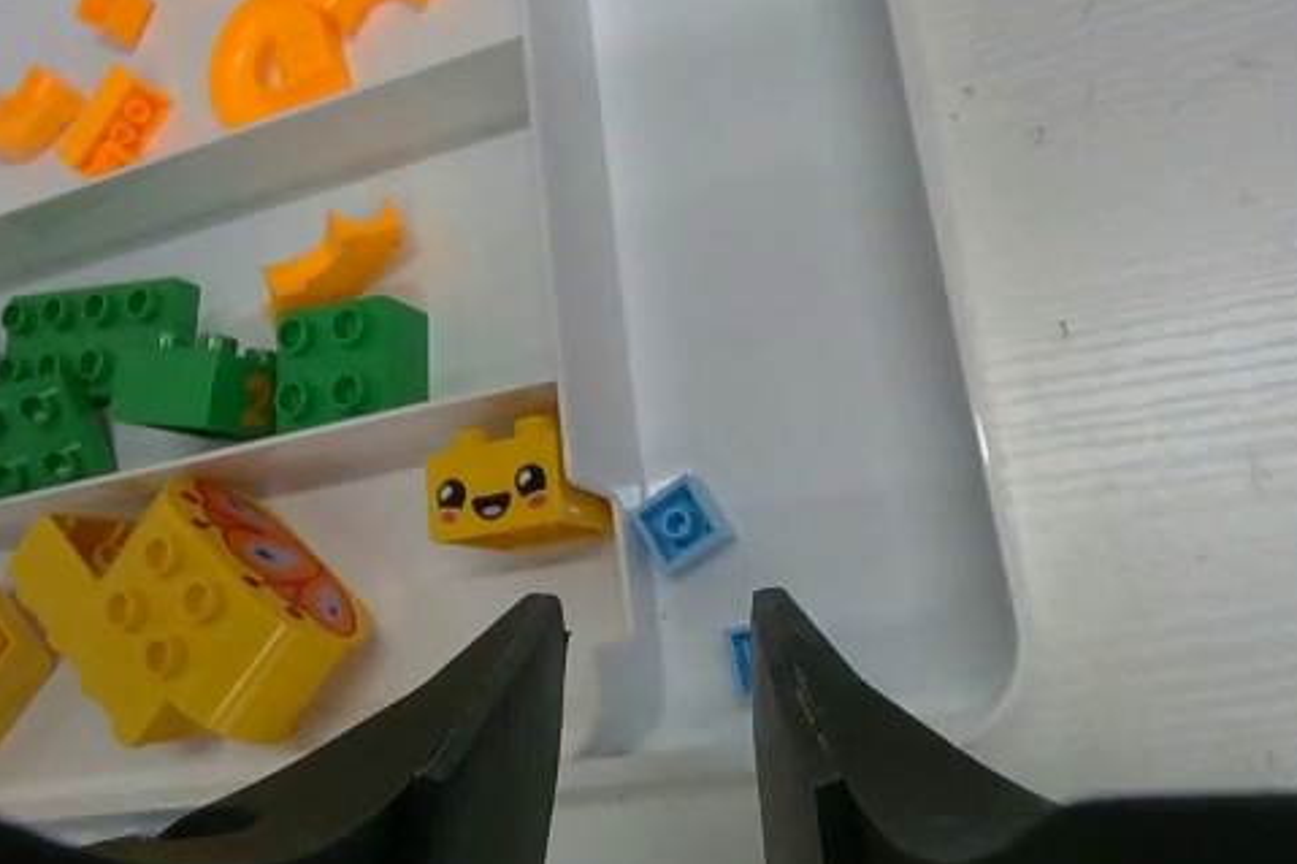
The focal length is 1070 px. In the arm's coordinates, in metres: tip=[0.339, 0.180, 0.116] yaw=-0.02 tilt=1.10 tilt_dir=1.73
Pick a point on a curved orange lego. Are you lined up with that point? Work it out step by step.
Curved orange lego: at (28, 117)
Where the gripper would land if it went straight down: (811, 640)
Gap right in the image ≈ -0.230 m
Gap up in the image ≈ 0.160 m
Image right, in the arm's axes = (cos(yaw), sin(yaw)) = (cos(-0.02), sin(-0.02)) = (1.000, -0.020)
Image up, in the arm's axes = (-sin(yaw), cos(yaw)) = (0.020, 1.000)
Move = gap right × image right + gap up × image up = -0.230 × (1.000, -0.020) + 0.160 × (0.020, 1.000) = (-0.227, 0.165) m
Goal = tip + move = (0.339, 0.180) + (-0.227, 0.165) = (0.112, 0.345) m
Distance to move = √((-0.227)² + 0.165²) = 0.281 m
Lined up (within 0.02 m)? 0.281 ≥ 0.02, so no
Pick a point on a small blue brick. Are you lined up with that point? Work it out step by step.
Small blue brick: at (683, 529)
Where the gripper would land if it went straight down: (811, 640)
Gap right in the image ≈ -0.023 m
Gap up in the image ≈ 0.024 m
Image right, in the arm's axes = (cos(yaw), sin(yaw)) = (cos(-0.02), sin(-0.02)) = (1.000, -0.020)
Image up, in the arm's axes = (-sin(yaw), cos(yaw)) = (0.020, 1.000)
Move = gap right × image right + gap up × image up = -0.023 × (1.000, -0.020) + 0.024 × (0.020, 1.000) = (-0.023, 0.024) m
Goal = tip + move = (0.339, 0.180) + (-0.023, 0.024) = (0.316, 0.204) m
Distance to move = √((-0.023)² + 0.024²) = 0.033 m
Lined up (within 0.02 m)? 0.033 ≥ 0.02, so no
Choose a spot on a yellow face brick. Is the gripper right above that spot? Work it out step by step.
Yellow face brick: at (499, 494)
Where the gripper would land if it went straight down: (811, 640)
Gap right in the image ≈ -0.056 m
Gap up in the image ≈ 0.030 m
Image right, in the arm's axes = (cos(yaw), sin(yaw)) = (cos(-0.02), sin(-0.02)) = (1.000, -0.020)
Image up, in the arm's axes = (-sin(yaw), cos(yaw)) = (0.020, 1.000)
Move = gap right × image right + gap up × image up = -0.056 × (1.000, -0.020) + 0.030 × (0.020, 1.000) = (-0.055, 0.031) m
Goal = tip + move = (0.339, 0.180) + (-0.055, 0.031) = (0.284, 0.211) m
Distance to move = √((-0.055)² + 0.031²) = 0.063 m
Lined up (within 0.02 m)? 0.063 ≥ 0.02, so no
